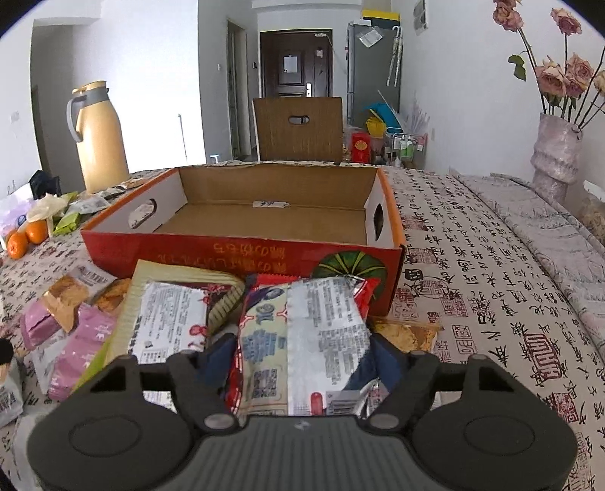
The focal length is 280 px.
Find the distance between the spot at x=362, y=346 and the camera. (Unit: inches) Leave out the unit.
4.8

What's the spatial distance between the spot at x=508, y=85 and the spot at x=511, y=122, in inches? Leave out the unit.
6.5

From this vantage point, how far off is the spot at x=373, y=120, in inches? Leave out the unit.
95.2

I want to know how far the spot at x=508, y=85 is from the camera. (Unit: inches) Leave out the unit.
26.5

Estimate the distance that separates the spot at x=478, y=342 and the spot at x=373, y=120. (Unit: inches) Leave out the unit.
108.5

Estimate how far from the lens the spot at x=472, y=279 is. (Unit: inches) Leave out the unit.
10.9

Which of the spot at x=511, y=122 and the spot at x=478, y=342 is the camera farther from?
spot at x=511, y=122

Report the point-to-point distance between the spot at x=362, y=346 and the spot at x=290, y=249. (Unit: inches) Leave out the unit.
4.1

